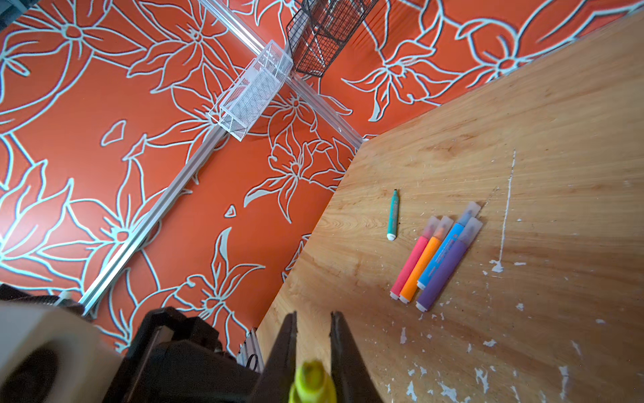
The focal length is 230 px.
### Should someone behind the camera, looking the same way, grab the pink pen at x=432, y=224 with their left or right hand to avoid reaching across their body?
right

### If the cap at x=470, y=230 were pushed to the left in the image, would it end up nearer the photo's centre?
yes

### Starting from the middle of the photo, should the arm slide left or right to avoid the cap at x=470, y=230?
left

